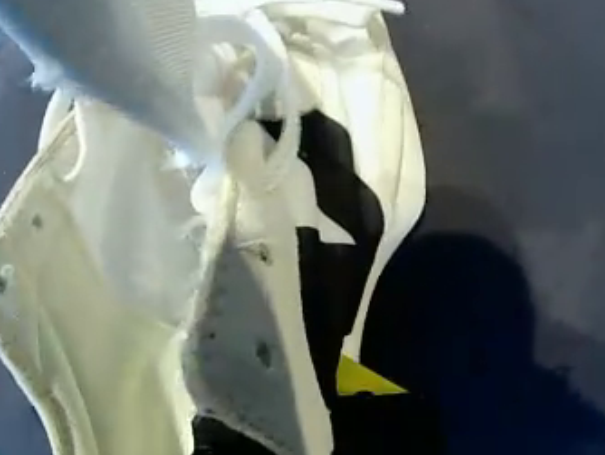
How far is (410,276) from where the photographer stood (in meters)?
0.154

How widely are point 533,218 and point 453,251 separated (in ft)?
0.124

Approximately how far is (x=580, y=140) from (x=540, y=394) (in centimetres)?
11.3

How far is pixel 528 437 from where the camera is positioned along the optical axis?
0.128 metres

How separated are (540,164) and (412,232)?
6.5 centimetres

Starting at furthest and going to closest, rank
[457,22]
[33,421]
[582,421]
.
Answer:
[33,421], [457,22], [582,421]

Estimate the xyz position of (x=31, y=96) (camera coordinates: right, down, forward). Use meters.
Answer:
(-0.240, -0.111, 0.260)

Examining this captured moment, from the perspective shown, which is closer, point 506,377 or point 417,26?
point 506,377

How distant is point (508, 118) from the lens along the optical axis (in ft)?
0.477

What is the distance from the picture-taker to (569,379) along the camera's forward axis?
12.6 centimetres

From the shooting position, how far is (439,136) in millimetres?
154

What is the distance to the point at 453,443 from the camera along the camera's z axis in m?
0.139

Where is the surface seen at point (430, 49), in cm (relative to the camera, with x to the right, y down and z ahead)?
(6.0, -8.4, 15.9)

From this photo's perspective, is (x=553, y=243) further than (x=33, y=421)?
No

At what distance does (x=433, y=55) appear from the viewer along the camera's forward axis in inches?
6.22

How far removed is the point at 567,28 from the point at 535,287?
0.130 metres

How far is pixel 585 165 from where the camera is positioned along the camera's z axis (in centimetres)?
13.2

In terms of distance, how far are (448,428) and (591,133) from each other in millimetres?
146

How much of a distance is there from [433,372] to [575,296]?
6.9 centimetres

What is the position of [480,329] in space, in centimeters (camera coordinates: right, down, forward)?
(7.3, 4.3, 14.2)

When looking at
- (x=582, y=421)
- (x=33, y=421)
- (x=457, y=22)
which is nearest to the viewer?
(x=582, y=421)

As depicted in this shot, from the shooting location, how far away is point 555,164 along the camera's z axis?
137 millimetres
